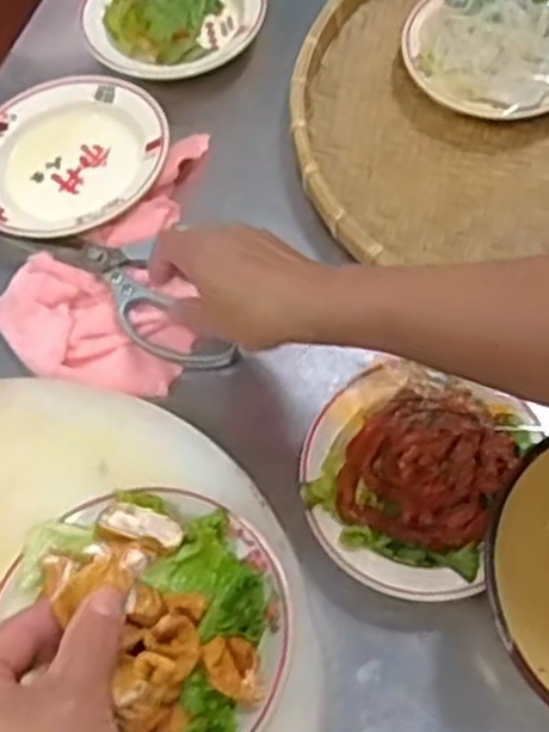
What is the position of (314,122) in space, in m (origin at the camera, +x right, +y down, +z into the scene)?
(0.032, -0.187, 0.669)

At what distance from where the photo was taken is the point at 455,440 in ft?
1.743

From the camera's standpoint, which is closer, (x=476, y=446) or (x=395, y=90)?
(x=476, y=446)

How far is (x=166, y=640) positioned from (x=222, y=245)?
210 millimetres

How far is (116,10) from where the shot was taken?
716 millimetres

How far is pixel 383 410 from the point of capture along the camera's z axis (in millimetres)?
545

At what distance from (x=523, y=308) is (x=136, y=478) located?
239 millimetres

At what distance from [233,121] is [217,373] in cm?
22.6

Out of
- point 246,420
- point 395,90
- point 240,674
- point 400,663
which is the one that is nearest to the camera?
point 240,674

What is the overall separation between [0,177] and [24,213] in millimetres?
42

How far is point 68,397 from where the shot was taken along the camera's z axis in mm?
531

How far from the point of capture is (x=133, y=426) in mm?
521

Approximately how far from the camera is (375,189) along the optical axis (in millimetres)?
644

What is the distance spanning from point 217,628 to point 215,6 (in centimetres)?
51.4

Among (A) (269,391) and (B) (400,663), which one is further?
(A) (269,391)

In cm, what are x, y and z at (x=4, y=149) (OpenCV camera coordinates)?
(-19.7, -16.1, 67.4)

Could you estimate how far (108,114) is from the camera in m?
0.673

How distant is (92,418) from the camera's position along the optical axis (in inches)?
20.56

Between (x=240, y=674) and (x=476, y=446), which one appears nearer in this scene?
(x=240, y=674)

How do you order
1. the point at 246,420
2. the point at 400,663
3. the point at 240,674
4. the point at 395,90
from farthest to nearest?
the point at 395,90 → the point at 246,420 → the point at 400,663 → the point at 240,674

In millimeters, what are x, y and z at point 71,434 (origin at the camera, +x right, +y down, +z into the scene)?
(-113, 38, 520)

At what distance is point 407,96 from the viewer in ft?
2.225
